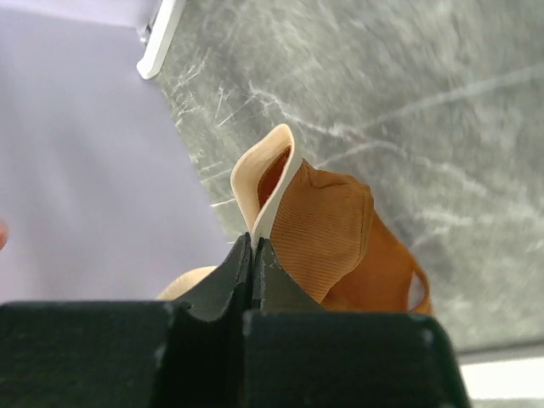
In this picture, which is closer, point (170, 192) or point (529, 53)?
point (529, 53)

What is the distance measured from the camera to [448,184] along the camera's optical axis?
0.948 ft

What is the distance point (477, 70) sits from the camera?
25.8 cm

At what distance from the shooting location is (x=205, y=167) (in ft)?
1.80

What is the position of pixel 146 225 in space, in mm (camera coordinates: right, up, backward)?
(-183, -29, -489)

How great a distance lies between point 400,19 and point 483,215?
18.4cm

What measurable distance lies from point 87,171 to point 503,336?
52.8cm

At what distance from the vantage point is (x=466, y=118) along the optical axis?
26.9 cm

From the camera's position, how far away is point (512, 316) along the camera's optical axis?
0.897 feet

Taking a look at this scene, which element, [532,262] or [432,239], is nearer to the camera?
[532,262]

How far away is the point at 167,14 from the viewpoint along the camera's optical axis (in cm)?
51.1

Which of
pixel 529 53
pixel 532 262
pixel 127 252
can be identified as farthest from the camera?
pixel 127 252

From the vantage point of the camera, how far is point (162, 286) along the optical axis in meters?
0.46

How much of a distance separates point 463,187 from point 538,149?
57 mm

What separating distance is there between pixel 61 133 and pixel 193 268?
0.28 m

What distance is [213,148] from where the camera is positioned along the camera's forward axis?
521 millimetres

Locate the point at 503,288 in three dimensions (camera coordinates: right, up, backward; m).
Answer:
(0.194, -0.069, -0.274)

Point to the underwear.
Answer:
(323,229)
